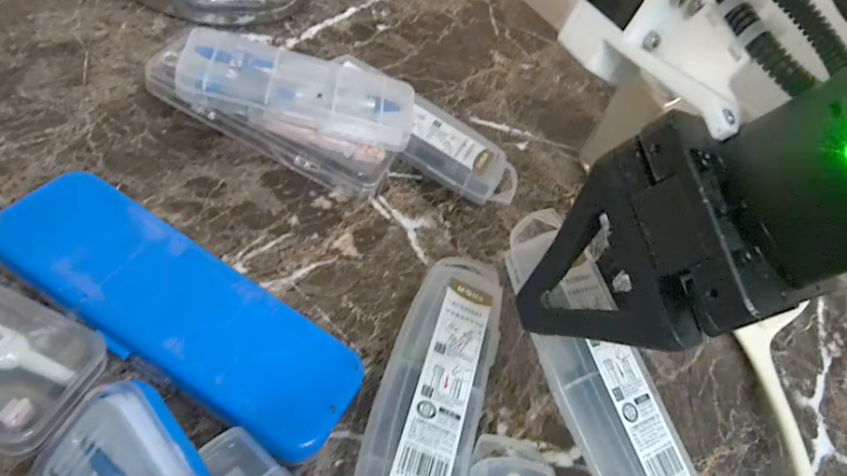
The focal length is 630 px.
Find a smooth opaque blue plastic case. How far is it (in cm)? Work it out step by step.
Pixel: (177, 313)
Edges: (16, 202), (337, 422)
Apparent size = sqrt((337 - 16)^2 + (422 - 202)^2) = 389 px
Actual size: about 15.7 cm
Distance = focal length * actual size / apparent size = 630 * 15.7 / 389 = 25.4 cm
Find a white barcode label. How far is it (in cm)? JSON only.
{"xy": [457, 343], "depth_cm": 29.6}
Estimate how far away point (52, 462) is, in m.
0.20
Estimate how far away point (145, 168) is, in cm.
31.4
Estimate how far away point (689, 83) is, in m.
0.23
